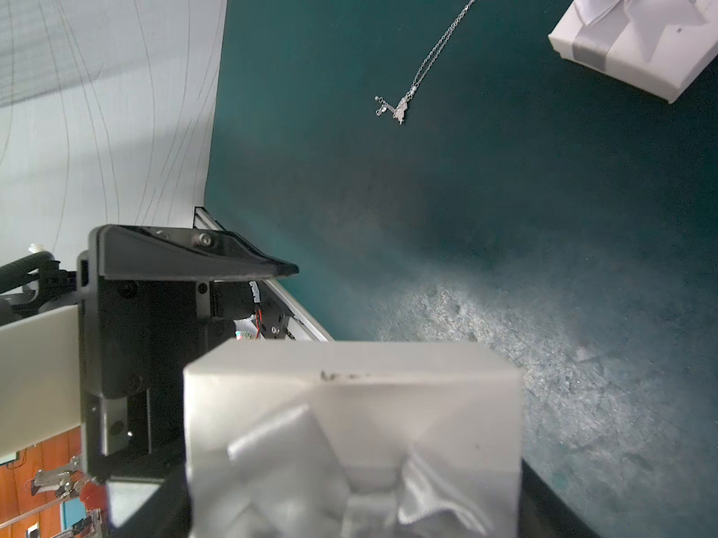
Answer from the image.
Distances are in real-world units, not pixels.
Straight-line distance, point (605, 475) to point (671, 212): 16.2cm.
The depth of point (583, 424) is 21.7cm.
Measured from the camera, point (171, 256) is 12.9cm away.
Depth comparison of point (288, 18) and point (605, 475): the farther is point (288, 18).
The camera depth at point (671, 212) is 18.4cm.
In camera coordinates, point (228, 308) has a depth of 16.5cm.
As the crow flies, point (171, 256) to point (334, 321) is 26.5cm.
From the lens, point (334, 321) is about 38.1cm away.
